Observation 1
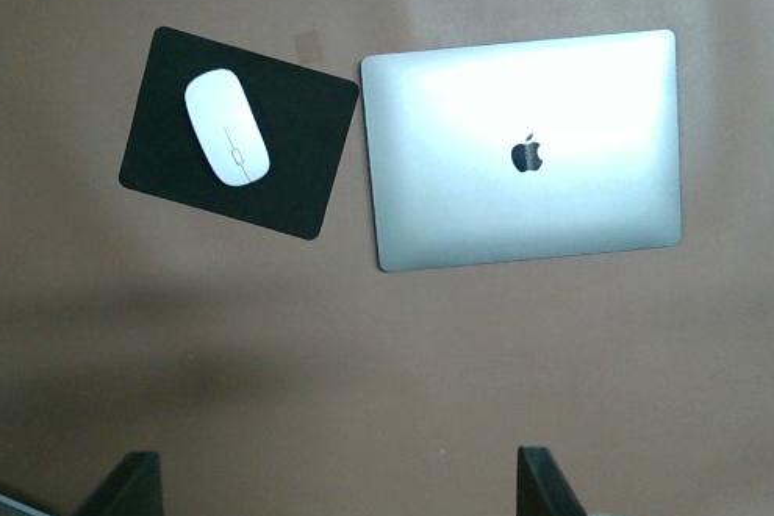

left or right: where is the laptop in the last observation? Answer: right
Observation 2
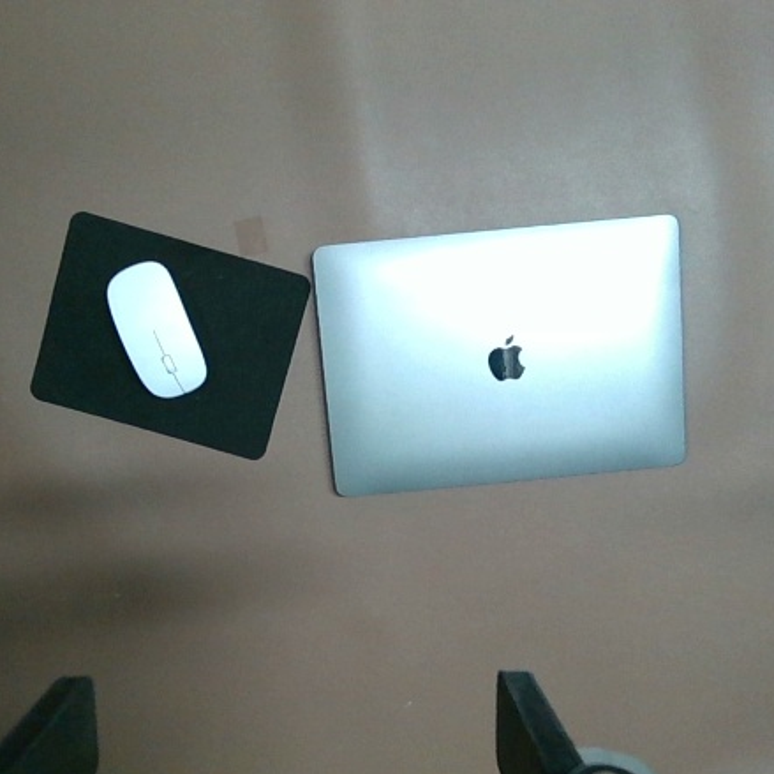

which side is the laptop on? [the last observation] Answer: right
